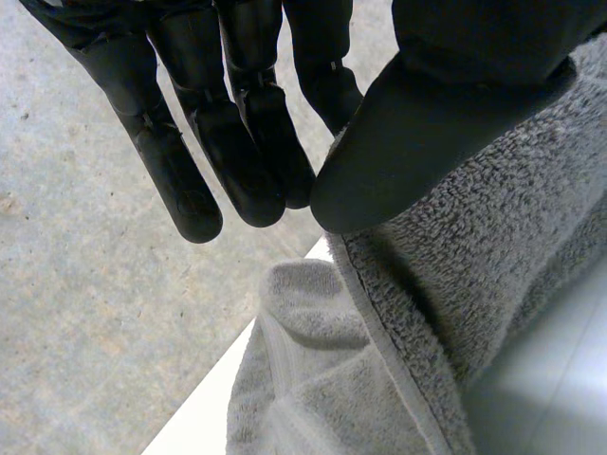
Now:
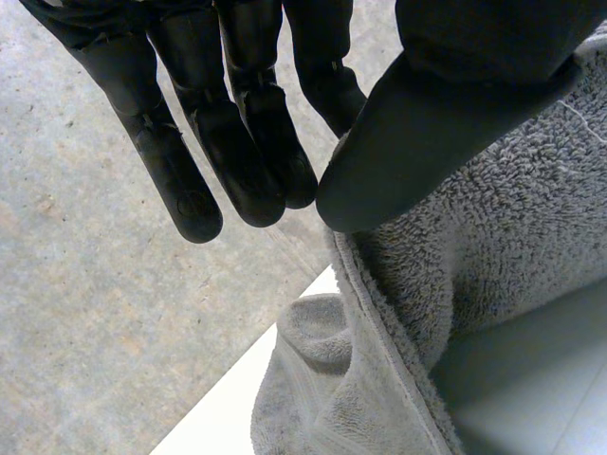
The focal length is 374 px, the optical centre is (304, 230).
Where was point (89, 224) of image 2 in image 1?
[55, 220]
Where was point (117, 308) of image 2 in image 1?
[92, 307]
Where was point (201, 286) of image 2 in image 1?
[181, 278]
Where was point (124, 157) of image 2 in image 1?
[88, 148]
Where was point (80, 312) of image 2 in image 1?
[52, 314]
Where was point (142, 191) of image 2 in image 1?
[110, 182]
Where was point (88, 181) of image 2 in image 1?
[51, 176]
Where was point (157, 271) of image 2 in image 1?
[133, 265]
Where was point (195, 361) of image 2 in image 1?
[181, 356]
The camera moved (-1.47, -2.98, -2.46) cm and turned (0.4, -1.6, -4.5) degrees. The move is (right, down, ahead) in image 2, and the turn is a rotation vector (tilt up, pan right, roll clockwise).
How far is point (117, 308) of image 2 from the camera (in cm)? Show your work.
Match in image 1: (92, 307)
Lens distortion: small
Without the rotation = (92, 307) rotated by (-0.4, 1.6, 4.5) degrees = (100, 292)
Disparity in x = 100 - 117 = -17 px
Pixels from centre = 100 - 304 = -204 px
Depth = (focal length * move right - pixels from centre * move ahead) / disparity = (374 * (-1.47) - (-204) * (-2.46)) / (-17) = (-549.78 - 501.84) / (-17) = -1051.62 / (-17) = 61.9 cm
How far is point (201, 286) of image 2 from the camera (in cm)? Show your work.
Match in image 1: (181, 278)
Lens distortion: small
Without the rotation = (181, 278) rotated by (-0.4, 1.6, 4.5) degrees = (189, 271)
Disparity in y = 271 - 286 = -15 px
Pixels from centre = 271 - 230 = 41 px
Depth = (focal length * move down - pixels from centre * move ahead) / disparity = (374 * (-2.98) - 41 * (-2.46)) / (-15) = (-1114.52 - (-100.86)) / (-15) = -1013.66 / (-15) = 67.6 cm
